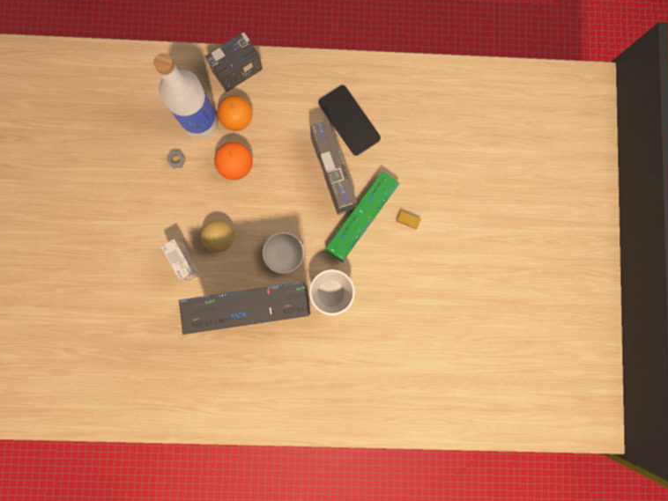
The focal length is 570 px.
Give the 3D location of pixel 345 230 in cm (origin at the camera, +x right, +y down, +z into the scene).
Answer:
(2.4, -4.2, 116.3)

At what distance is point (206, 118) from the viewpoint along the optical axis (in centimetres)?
112.5

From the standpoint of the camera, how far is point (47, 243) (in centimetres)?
118.2

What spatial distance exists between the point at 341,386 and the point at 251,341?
0.680 feet

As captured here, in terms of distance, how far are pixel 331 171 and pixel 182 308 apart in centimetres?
40.7

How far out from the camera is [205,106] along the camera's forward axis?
1.089 metres

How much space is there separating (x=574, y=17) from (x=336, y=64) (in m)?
1.446

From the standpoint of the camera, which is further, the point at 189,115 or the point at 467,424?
the point at 467,424

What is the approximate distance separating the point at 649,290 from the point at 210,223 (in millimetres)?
875

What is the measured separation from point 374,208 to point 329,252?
0.132 metres

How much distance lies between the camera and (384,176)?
117.7 cm

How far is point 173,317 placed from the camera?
117.5 centimetres

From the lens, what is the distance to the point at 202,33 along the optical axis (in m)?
2.162

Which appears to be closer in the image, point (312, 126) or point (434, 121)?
point (312, 126)

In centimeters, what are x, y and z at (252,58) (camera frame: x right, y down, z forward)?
(-16.6, -39.2, 115.6)

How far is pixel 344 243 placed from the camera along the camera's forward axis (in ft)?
3.808

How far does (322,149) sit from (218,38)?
1.277 meters

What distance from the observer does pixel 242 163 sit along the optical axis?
1.144 m

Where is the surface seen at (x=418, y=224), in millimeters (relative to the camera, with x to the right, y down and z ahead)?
(177, -54, 1191)

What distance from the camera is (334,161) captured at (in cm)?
112.1
